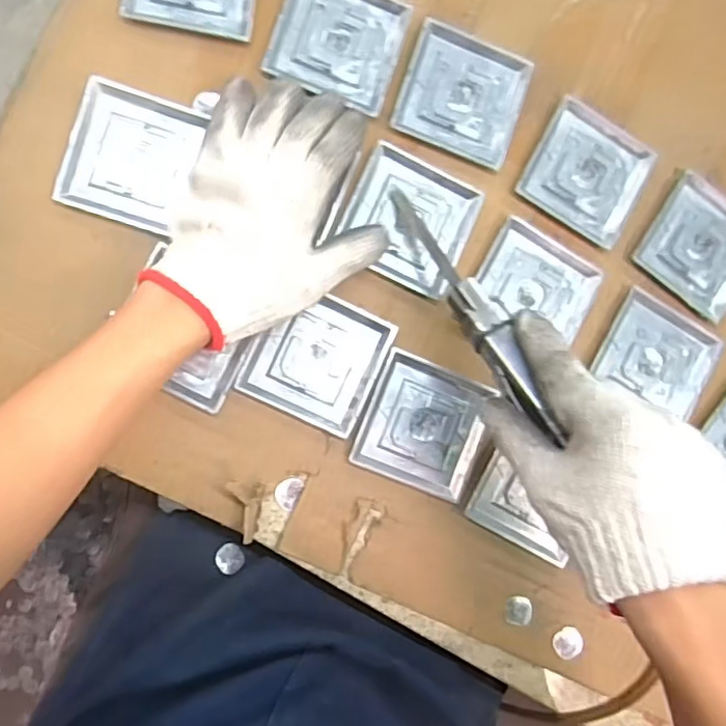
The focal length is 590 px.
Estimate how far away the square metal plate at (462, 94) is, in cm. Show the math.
Edge pixels: (404, 76), (517, 121)
Real size: about 9.2 cm
Apparent size = sqrt((517 - 404)^2 + (121 - 76)^2) = 122 px
Distance from the camera = focal length * real size / apparent size = 590 * 9.2 / 122 = 44.5 cm
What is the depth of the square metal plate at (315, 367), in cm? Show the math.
Edge pixels: (342, 299), (288, 415)
Real size: about 9.3 cm
Apparent size = sqrt((342 - 288)^2 + (415 - 299)^2) = 128 px
Distance from the camera = focal length * real size / apparent size = 590 * 9.3 / 128 = 42.9 cm
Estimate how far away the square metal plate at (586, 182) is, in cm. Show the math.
Edge pixels: (538, 143), (635, 202)
Real size: about 8.9 cm
Apparent size = sqrt((635 - 538)^2 + (202 - 143)^2) = 114 px
Distance from the camera = focal length * real size / apparent size = 590 * 8.9 / 114 = 46.1 cm
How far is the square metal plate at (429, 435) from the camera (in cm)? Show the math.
Edge pixels: (445, 370), (401, 483)
Real size: about 9.0 cm
Apparent size = sqrt((445 - 401)^2 + (483 - 370)^2) = 121 px
Distance from the camera = focal length * real size / apparent size = 590 * 9.0 / 121 = 43.9 cm
